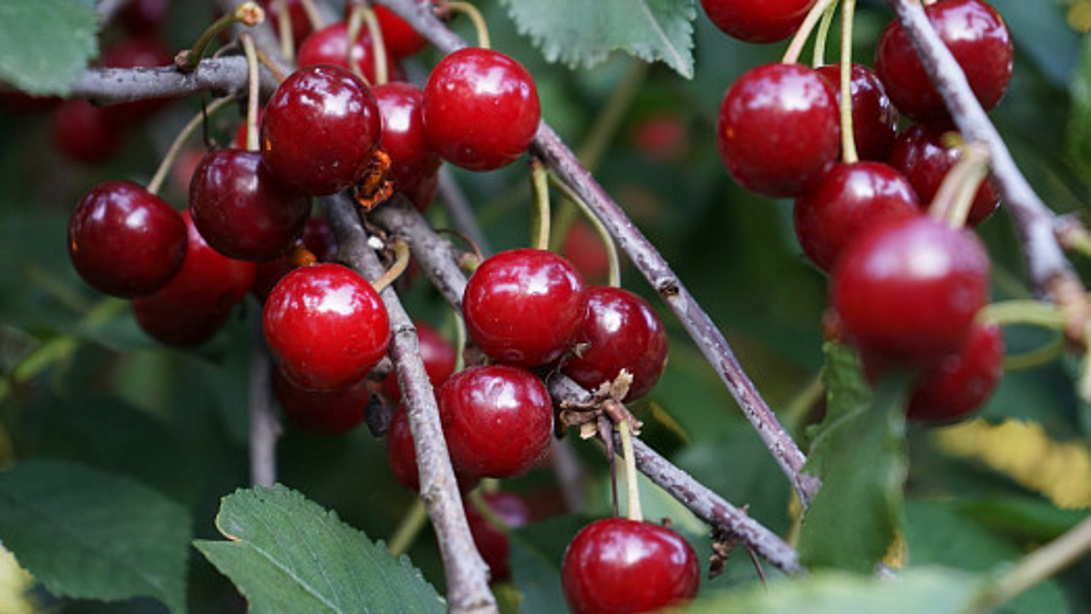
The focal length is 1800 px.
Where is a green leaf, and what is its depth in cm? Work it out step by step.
Pixel: (856, 469)
Edge pixels: (846, 569), (854, 356)
Apparent span = sqrt((854 - 846)^2 + (569 - 356)^2) = 213 px
Real span: about 2.9 cm
Distance from the camera = focal length * real span / apparent span = 1800 * 2.9 / 213 = 24.5 cm
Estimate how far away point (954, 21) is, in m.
0.278
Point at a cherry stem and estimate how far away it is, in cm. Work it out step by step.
Pixel: (252, 92)
Edge pixels: (248, 34), (252, 150)
Apparent span = sqrt((252 - 248)^2 + (150 - 34)^2) = 116 px
Real span: about 2.1 cm
Distance from the camera = focal length * real span / apparent span = 1800 * 2.1 / 116 = 32.6 cm
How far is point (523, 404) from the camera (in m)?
0.284
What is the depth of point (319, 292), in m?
0.287
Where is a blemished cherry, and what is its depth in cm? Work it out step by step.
Pixel: (910, 290)
Edge pixels: (842, 319), (987, 257)
Apparent span = sqrt((987 - 842)^2 + (319 - 257)^2) = 158 px
Real span: about 1.9 cm
Distance from the camera = focal length * real span / apparent span = 1800 * 1.9 / 158 = 21.6 cm
